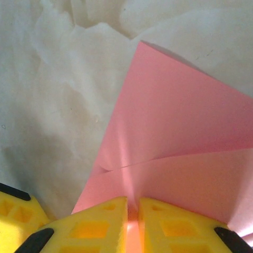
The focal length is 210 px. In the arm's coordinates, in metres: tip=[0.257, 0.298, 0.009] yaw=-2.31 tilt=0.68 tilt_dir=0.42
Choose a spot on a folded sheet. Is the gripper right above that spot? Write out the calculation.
Folded sheet: at (188, 147)
Going straight down, the gripper lands at: (137, 206)
Gap right in the image ≈ 0.023 m
Gap up in the image ≈ 0.032 m
Image right, in the arm's axes = (cos(yaw), sin(yaw)) = (cos(-2.31), sin(-2.31)) = (-0.674, -0.739)
Image up, in the arm's axes = (-sin(yaw), cos(yaw)) = (0.739, -0.674)
Move = gap right · image right + gap up · image up = 0.023 · (-0.674, -0.739) + 0.032 · (0.739, -0.674) = (0.008, -0.039) m
New position = tip + move = (0.257, 0.298) + (0.008, -0.039) = (0.265, 0.259) m
Length of the move = √(0.008² + (-0.039)²) = 0.040 m
Lined up (within 0.02 m)? 0.040 ≥ 0.02, so no
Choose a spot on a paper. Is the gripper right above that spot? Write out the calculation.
Paper: at (194, 131)
Going straight down, the gripper lands at: (137, 206)
Gap right in the image ≈ 0.025 m
Gap up in the image ≈ 0.038 m
Image right, in the arm's axes = (cos(yaw), sin(yaw)) = (cos(-2.31), sin(-2.31)) = (-0.674, -0.739)
Image up, in the arm's axes = (-sin(yaw), cos(yaw)) = (0.739, -0.674)
Move = gap right · image right + gap up · image up = 0.025 · (-0.674, -0.739) + 0.038 · (0.739, -0.674) = (0.011, -0.044) m
New position = tip + move = (0.257, 0.298) + (0.011, -0.044) = (0.268, 0.254) m
Length of the move = √(0.011² + (-0.044)²) = 0.045 m
Lined up (within 0.02 m)? 0.045 ≥ 0.02, so no
